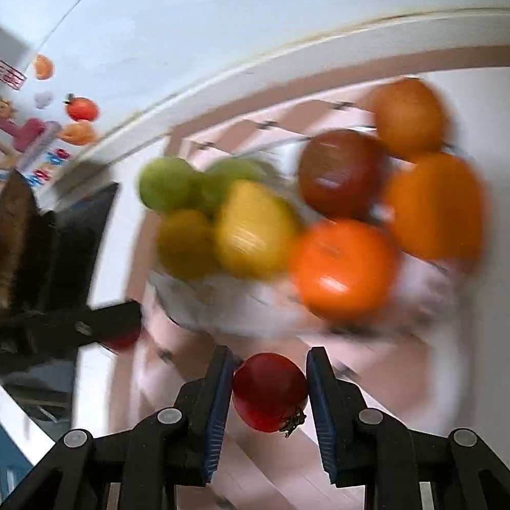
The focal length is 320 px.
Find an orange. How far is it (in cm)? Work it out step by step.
Location: (343, 265)
Edge pixels: (324, 318), (361, 222)
Size in pixels = √((361 - 324)² + (318 - 222)²) = 103 px
Physical size ≈ 5.6 cm
Depth = focal length × physical size / size in pixels = 320 × 5.6 / 103 = 17.4 cm
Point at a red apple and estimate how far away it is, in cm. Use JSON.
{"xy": [340, 176], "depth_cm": 17.3}
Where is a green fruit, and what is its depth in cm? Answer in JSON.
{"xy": [169, 181], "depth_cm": 24.0}
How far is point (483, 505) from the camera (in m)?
0.041
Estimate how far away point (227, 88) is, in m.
0.328
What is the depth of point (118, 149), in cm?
44.1
